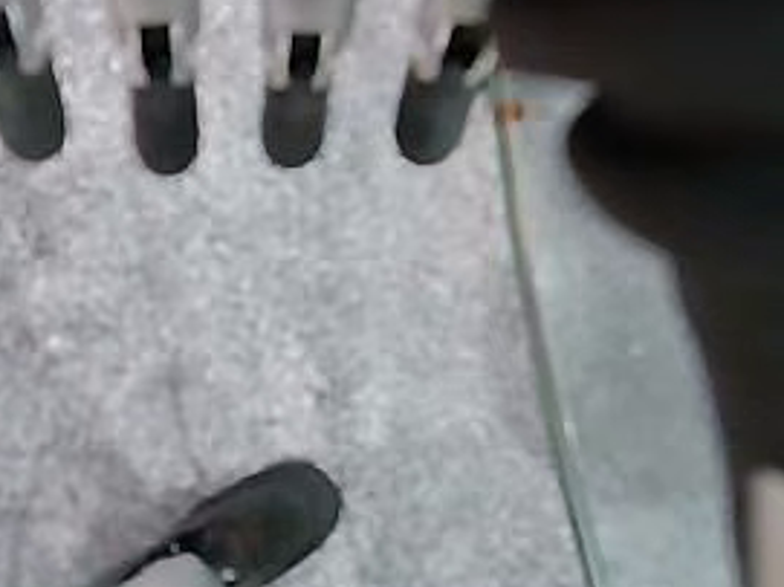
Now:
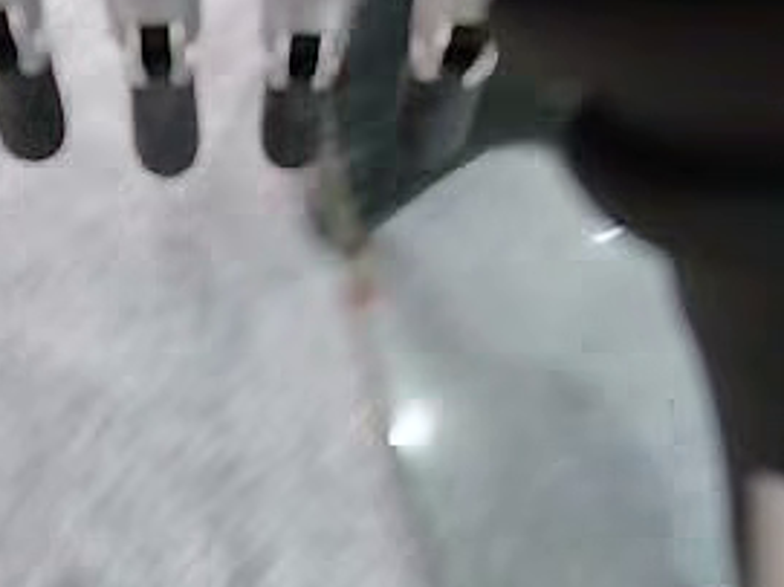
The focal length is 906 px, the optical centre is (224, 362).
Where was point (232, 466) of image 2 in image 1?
[342, 282]
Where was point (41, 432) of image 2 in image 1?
[162, 224]
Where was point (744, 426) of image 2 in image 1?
on the gripper
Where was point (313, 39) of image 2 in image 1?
on the gripper
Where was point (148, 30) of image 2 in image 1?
on the gripper
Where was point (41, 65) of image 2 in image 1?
on the gripper
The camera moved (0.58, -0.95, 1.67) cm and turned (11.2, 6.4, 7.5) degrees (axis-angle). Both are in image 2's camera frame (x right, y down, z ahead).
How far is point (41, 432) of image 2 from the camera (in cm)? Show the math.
Match in image 1: (162, 224)
Lens distortion: small
Without the rotation = (162, 224) rotated by (-11.2, -6.4, -7.5) degrees = (54, 417)
Parallax in y = 417 − 432 = -15 px
Pixels from centre = 417 − 362 = 55 px
Depth = (focal length × move down − pixels from centre × move ahead) ÷ parallax = (906 × (-0.95) − 55 × 1.67) ÷ (-15) = (-860.7 − 91.85) ÷ (-15) = -952.55 ÷ (-15) = 63.5 cm
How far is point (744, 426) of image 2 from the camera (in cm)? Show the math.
Match in image 1: it moves with the camera, so can't triangulate
Depth ≈ 6.2 cm
